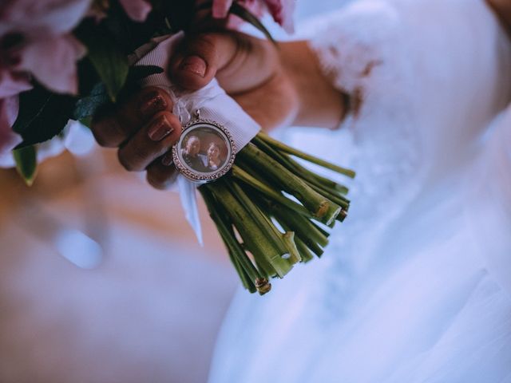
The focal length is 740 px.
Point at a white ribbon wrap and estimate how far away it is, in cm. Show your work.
Location: (186, 109)
Opposite edges: (170, 36), (202, 243)
Size in pixels = sqrt((202 - 170)**2 + (243 - 36)**2) = 209 px
True size ~ 10.3 cm
Depth = focal length * true size / size in pixels = 740 * 10.3 / 209 = 36.5 cm
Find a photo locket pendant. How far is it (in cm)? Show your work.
Location: (204, 150)
Opposite edges: (199, 182), (208, 120)
Size in pixels = sqrt((208 - 199)**2 + (182 - 120)**2) = 63 px
True size ~ 3.0 cm
Depth = focal length * true size / size in pixels = 740 * 3.0 / 63 = 35.2 cm
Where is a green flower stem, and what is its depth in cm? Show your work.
Location: (231, 242)
Opposite edges: (202, 187), (255, 290)
Size in pixels = sqrt((255 - 202)**2 + (290 - 187)**2) = 116 px
True size ~ 5.7 cm
Depth = focal length * true size / size in pixels = 740 * 5.7 / 116 = 36.4 cm
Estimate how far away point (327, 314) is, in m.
0.48
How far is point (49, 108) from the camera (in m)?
0.32
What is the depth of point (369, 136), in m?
0.49
